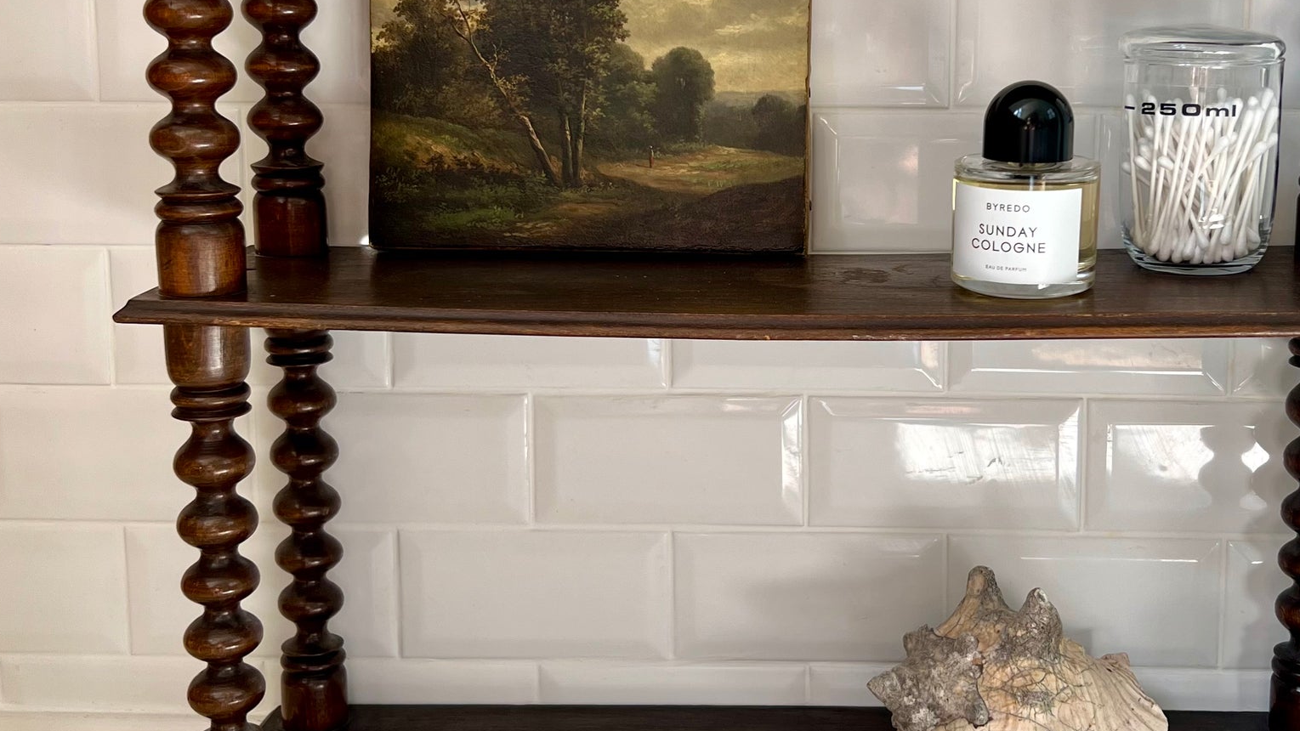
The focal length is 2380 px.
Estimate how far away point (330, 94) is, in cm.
111.4
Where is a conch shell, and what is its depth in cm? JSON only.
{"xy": [1015, 725], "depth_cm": 101.8}
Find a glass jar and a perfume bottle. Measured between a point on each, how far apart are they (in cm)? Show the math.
Glass jar: pixel (1200, 149), depth: about 101.0 cm
Perfume bottle: pixel (1026, 201), depth: about 97.0 cm
Difference across the image: about 8.2 cm
Depth difference = 101.0 - 97.0 = 4.0 cm
Straight-line distance = sqrt(difference across the image^2 + depth difference^2) = sqrt(8.2^2 + 4.0^2) = 9.1 cm
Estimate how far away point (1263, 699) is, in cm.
115.3
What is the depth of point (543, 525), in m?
1.142
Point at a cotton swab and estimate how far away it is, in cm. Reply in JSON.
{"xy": [1202, 180], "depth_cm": 101.6}
